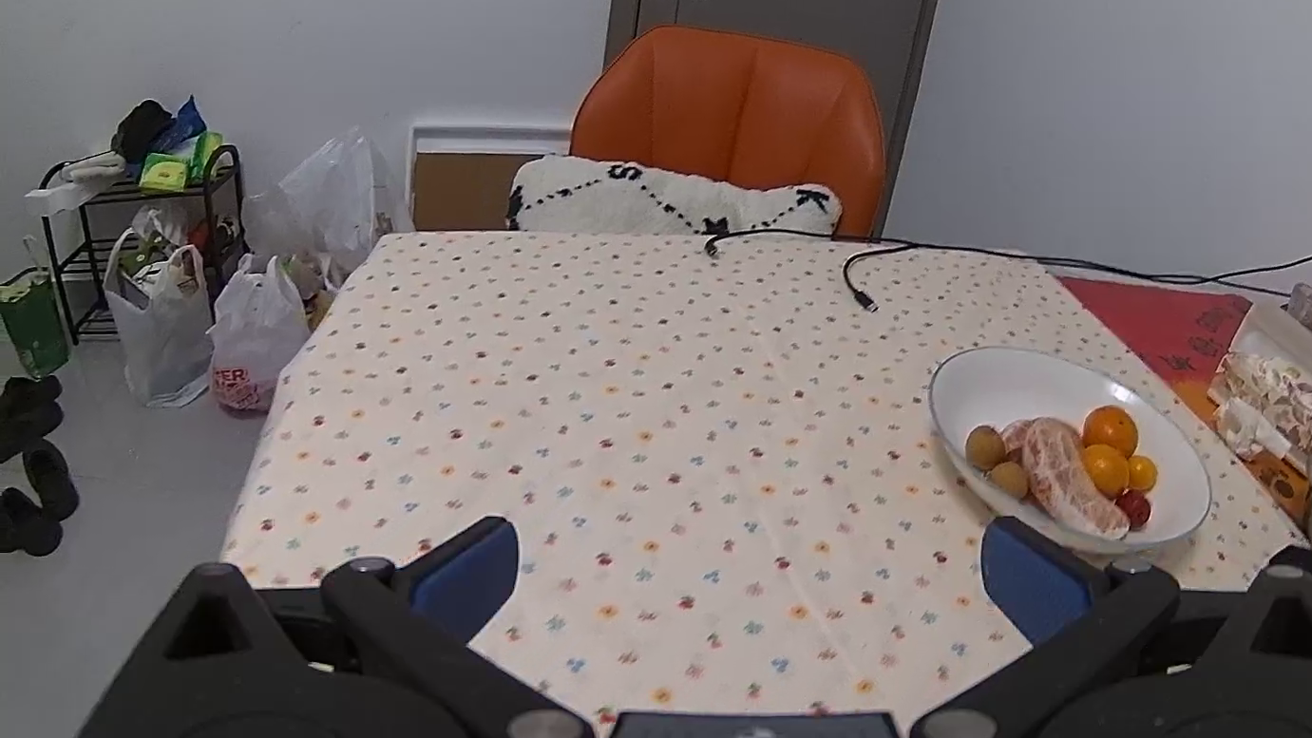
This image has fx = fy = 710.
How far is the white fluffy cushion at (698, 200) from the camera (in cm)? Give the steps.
True size ~ 47.9 cm
Edge pixels: (512, 191), (841, 207)
Size in pixels = sqrt((841 - 512)**2 + (207 - 191)**2) = 329 px
Depth = focal length * true size / size in pixels = 710 * 47.9 / 329 = 103.4 cm
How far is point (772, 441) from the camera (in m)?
0.435
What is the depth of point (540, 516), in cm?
34.7
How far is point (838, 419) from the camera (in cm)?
46.5
